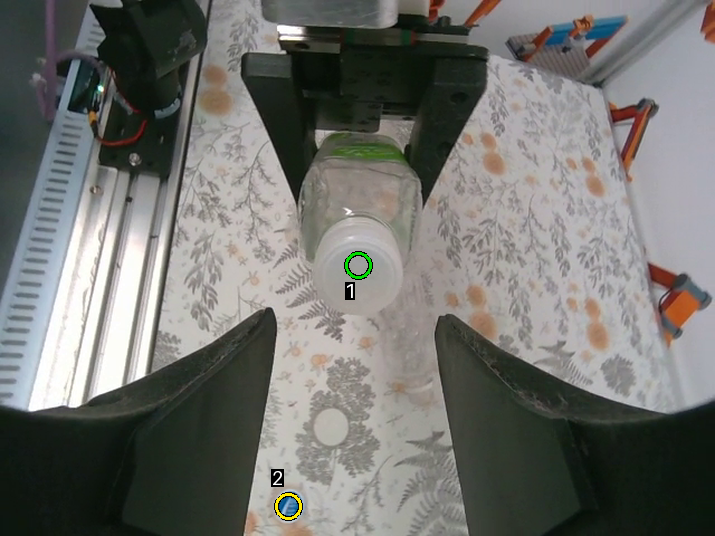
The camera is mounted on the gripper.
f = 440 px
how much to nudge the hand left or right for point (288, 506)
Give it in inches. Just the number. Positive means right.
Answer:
-2.6
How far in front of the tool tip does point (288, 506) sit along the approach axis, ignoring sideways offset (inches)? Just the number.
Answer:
0.4
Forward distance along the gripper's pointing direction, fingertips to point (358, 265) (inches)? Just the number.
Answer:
0.7
